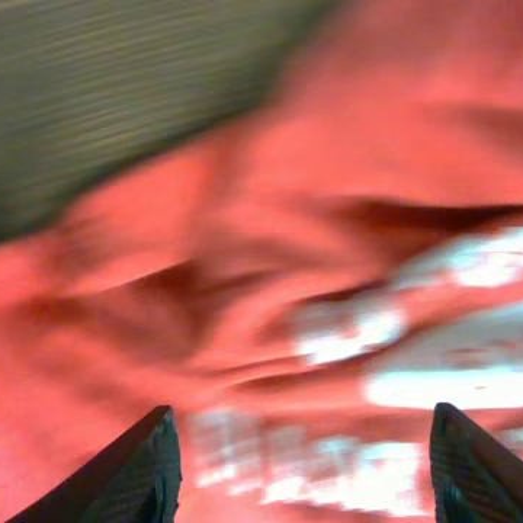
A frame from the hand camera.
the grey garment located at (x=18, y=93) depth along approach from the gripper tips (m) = 0.11
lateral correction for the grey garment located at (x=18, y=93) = left
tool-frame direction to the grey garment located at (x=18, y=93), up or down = up
